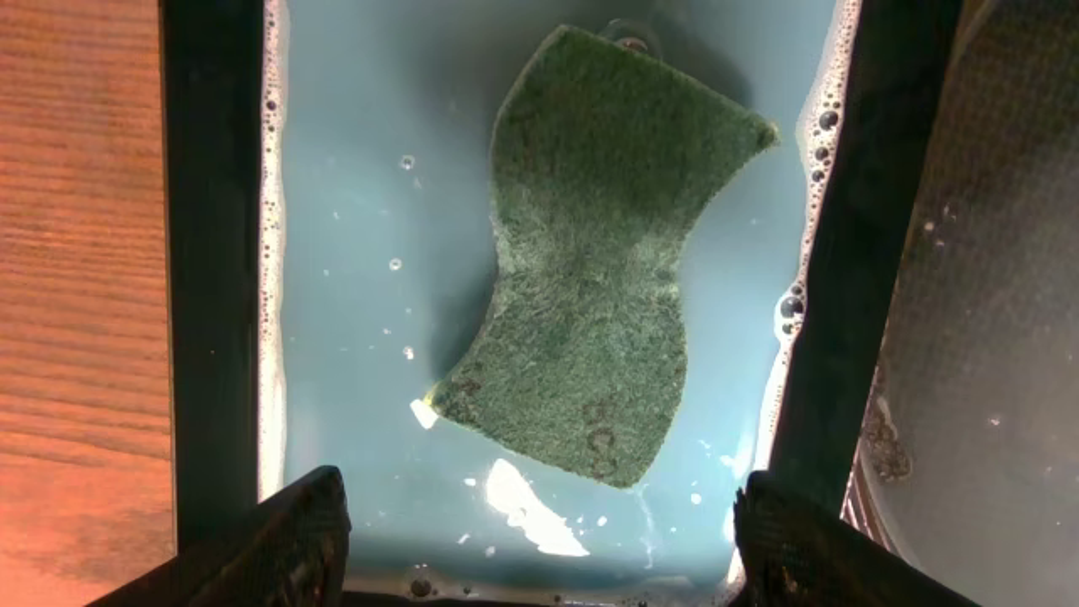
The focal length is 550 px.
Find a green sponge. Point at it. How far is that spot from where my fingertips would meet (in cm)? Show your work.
Where the fingertips would meet: pixel (538, 498), depth ~ 9.5 cm
Green sponge: pixel (619, 142), depth ~ 14.2 cm
Forward = object depth - fingertip depth = 14.2 - 9.5 = 4.7 cm
Right of the fingertips ~ 2.0 cm
Down from the fingertips ~ -7.6 cm
Total distance = sqrt(forward**2 + right**2 + down**2) = sqrt(4.7**2 + 2.0**2 + (-7.6)**2) = 9.2 cm
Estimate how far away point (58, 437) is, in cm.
18.4
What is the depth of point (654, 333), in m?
0.156
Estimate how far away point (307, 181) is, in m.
0.166
